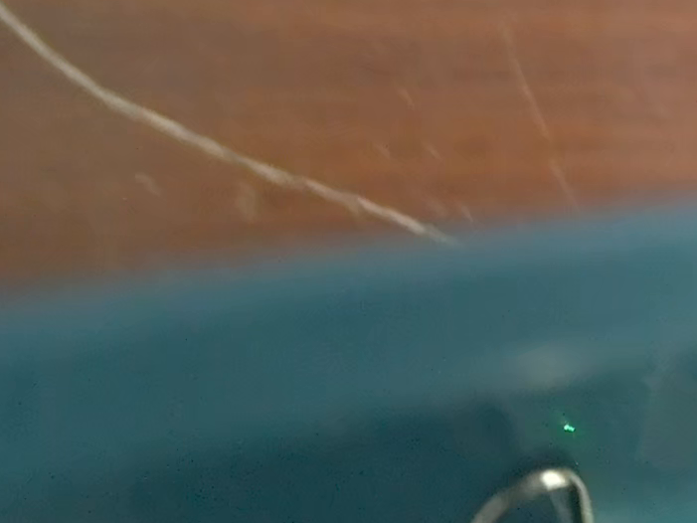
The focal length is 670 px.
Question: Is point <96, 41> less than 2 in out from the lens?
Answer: nope

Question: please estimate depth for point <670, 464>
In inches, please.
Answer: It's 3.7 in away.

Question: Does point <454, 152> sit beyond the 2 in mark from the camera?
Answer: yep

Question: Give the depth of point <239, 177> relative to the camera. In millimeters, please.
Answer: Approximately 87 mm.

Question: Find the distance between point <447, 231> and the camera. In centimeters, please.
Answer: Roughly 8.8 cm.

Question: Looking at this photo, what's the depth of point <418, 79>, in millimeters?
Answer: Approximately 84 mm.

